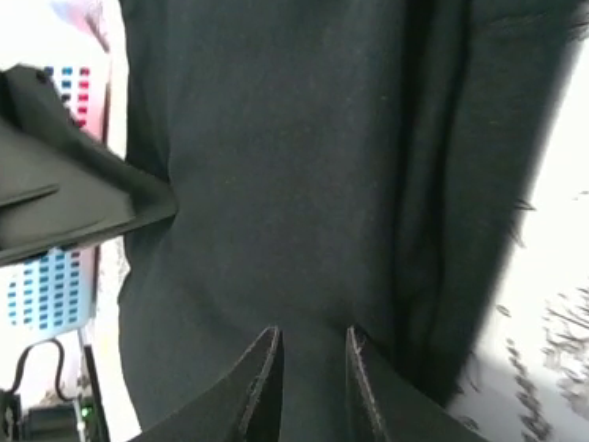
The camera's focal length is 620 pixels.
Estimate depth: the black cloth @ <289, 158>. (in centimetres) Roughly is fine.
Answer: Approximately 17 centimetres.
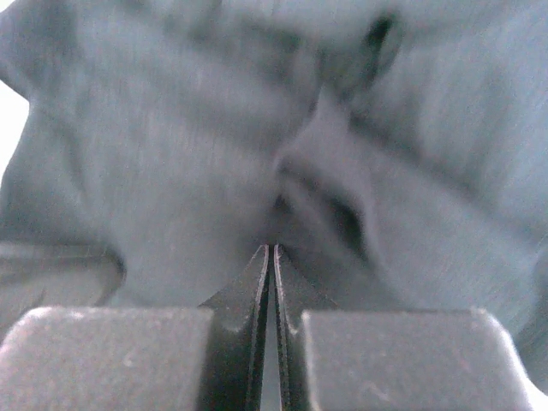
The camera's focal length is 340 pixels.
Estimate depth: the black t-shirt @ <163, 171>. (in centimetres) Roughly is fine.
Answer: Approximately 15 centimetres.
